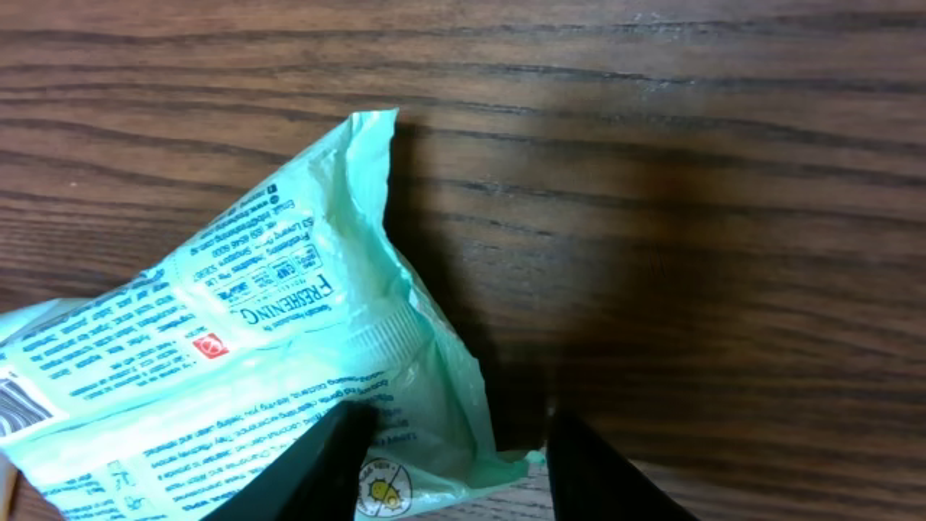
1. Someone sees this photo reflected in a mirror. Which half, left or right, should they look at to find the barcode at (23, 413)?
right
2. In the camera view, is neither 'the gripper is left of the barcode at (23, 413)' nor 'the barcode at (23, 413) is right of the gripper' false?
no
